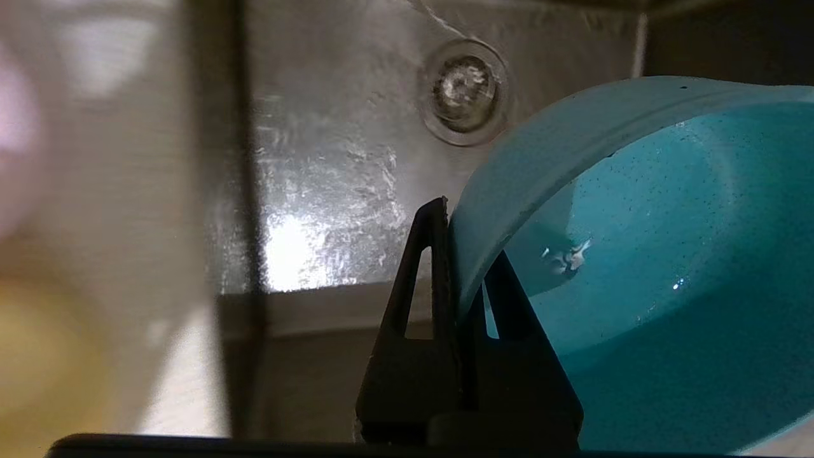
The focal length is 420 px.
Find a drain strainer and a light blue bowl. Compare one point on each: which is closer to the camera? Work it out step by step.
Drain strainer: at (462, 81), depth: about 47.5 cm
Light blue bowl: at (676, 320), depth: about 16.2 cm
Depths: 16.2 < 47.5
Answer: light blue bowl
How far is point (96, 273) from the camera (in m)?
0.22
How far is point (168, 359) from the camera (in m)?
0.24
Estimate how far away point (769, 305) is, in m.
0.14
